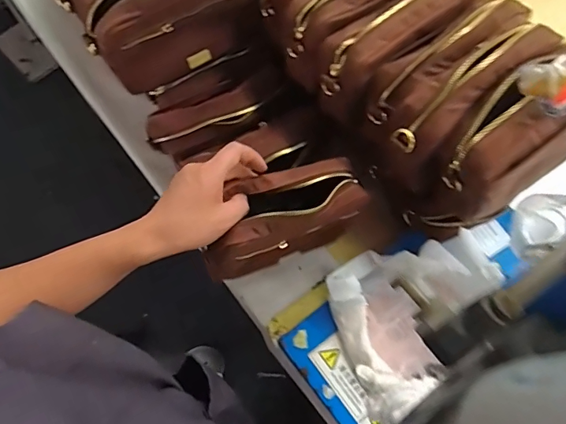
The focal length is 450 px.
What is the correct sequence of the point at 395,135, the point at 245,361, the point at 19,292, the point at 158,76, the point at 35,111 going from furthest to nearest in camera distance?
the point at 35,111, the point at 245,361, the point at 158,76, the point at 395,135, the point at 19,292

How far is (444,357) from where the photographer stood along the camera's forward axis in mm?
187

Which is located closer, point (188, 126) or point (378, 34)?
point (378, 34)

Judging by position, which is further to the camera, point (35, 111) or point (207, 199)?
point (35, 111)

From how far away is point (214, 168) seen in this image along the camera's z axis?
43.8cm

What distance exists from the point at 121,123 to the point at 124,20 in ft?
2.921

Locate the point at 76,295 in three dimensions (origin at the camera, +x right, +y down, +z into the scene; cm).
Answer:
(-18.8, 7.6, 41.0)

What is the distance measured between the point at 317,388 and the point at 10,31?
5.512 feet

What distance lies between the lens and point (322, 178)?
0.487 meters

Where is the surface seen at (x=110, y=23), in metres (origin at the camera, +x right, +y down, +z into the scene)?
(-0.174, -0.191, 0.459)

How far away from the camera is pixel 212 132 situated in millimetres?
560

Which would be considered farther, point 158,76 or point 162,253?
point 158,76

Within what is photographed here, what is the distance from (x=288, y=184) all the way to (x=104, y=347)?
0.238 meters

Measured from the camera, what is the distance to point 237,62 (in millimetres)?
581

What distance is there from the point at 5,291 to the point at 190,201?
0.578ft

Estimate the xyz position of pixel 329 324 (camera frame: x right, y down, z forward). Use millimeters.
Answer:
(55, 134, 540)

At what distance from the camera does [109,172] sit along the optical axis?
1982mm

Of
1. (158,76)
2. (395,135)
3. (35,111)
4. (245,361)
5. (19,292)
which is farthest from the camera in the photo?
(35,111)

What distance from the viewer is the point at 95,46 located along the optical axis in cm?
48.8

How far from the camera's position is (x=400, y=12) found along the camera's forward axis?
1.517 feet

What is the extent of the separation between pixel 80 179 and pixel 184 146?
61.98 inches

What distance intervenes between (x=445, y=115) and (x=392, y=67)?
0.081 meters

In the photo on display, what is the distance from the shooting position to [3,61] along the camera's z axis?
1618mm
